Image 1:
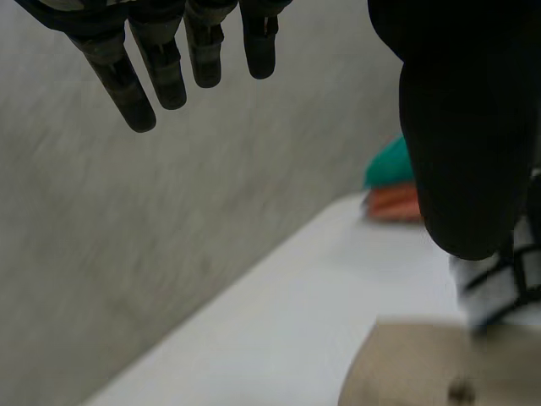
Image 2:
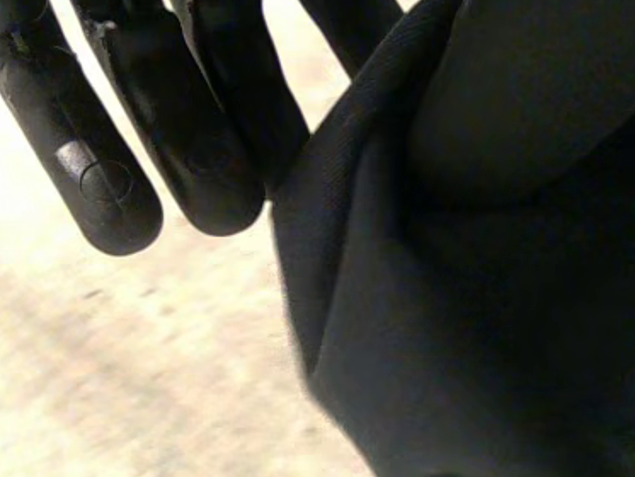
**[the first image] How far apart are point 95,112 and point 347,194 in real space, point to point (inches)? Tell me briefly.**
27.7 inches

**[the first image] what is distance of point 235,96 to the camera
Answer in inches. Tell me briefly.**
Maybe 31.4 inches.

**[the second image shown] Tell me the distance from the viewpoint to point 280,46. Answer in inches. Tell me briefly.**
Maybe 34.3 inches.

